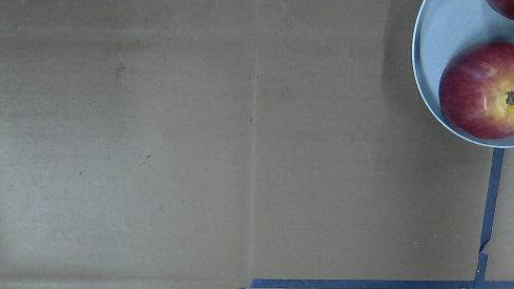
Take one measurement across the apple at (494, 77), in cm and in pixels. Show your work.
True size ≈ 7.7 cm
Edges: (494, 42), (494, 139)
Size in the image = 139 − 42 = 97 px
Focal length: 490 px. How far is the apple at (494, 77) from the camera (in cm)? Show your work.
Distance = focal length × true size / size in the image = 490 × 7.7 / 97 = 38.9 cm
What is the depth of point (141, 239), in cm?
47.2
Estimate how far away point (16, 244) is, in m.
0.470
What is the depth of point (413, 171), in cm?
46.1
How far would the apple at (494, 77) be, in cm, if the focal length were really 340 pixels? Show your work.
Distance = focal length × true size / size in the image = 340 × 7.7 / 97 = 27.0 cm
